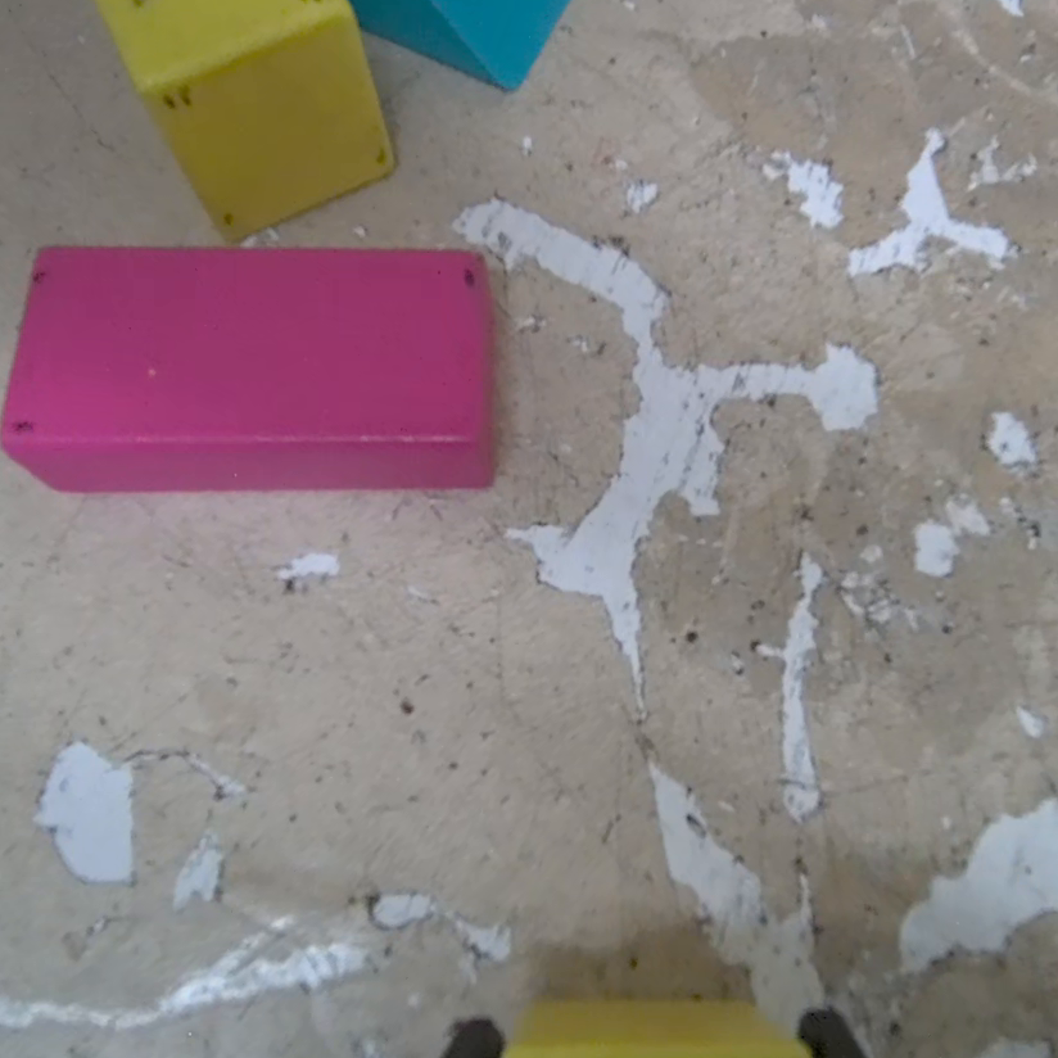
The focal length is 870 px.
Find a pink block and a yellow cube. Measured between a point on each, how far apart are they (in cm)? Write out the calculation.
Pink block: at (206, 370), depth ~ 11.3 cm
Yellow cube: at (224, 7), depth ~ 11.2 cm
Difference in the image plane ~ 4.4 cm
Depth difference = 11.3 - 11.2 = 0.1 cm
Distance = sqrt(difference in the image plane**2 + depth difference**2) = sqrt(4.4**2 + 0.1**2) = 4.4 cm
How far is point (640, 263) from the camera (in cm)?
14.0
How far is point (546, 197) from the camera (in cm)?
14.2
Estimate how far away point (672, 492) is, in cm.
12.9
